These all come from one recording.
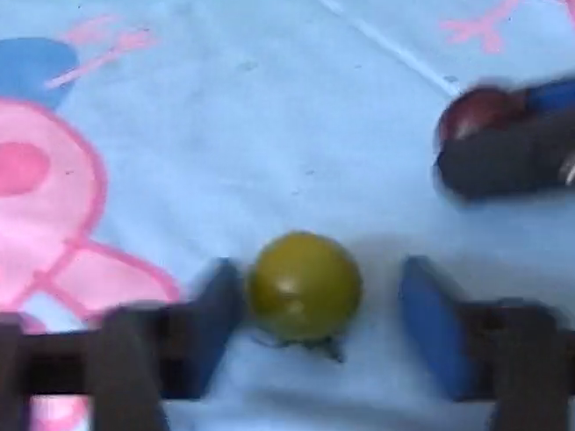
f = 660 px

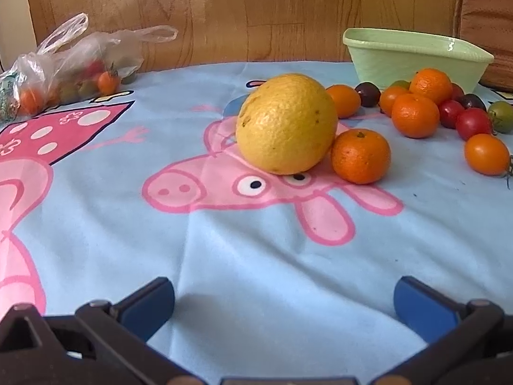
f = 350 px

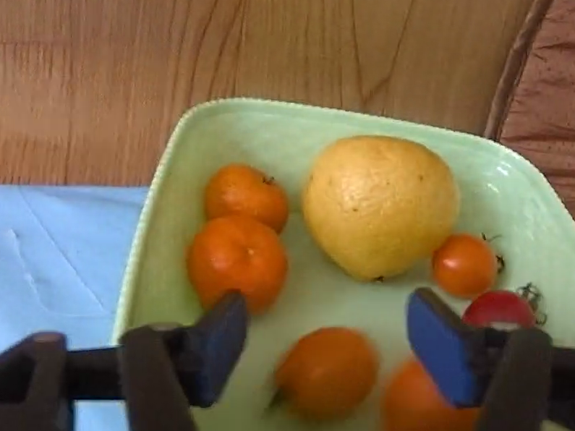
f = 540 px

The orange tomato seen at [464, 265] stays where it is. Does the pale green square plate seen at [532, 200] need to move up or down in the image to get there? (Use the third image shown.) down
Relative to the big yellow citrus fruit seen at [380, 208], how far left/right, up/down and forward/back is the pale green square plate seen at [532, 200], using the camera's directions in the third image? right 7.6 centimetres / up 0.0 centimetres / forward 4.2 centimetres
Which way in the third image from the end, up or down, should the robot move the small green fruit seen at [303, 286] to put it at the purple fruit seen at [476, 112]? up
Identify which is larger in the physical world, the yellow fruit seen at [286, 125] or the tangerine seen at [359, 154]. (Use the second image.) the yellow fruit
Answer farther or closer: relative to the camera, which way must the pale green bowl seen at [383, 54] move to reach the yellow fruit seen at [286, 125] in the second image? closer
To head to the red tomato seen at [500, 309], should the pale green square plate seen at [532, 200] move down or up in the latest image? down
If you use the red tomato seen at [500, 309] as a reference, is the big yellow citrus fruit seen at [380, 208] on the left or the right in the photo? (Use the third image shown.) left
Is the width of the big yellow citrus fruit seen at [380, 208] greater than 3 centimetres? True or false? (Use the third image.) true
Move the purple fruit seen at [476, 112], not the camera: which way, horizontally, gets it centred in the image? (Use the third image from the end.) left
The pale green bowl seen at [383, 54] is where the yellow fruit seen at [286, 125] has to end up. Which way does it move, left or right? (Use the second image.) right
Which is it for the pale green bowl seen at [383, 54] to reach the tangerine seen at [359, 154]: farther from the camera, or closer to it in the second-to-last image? closer
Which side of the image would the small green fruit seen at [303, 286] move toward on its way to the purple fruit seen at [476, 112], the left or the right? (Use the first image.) right
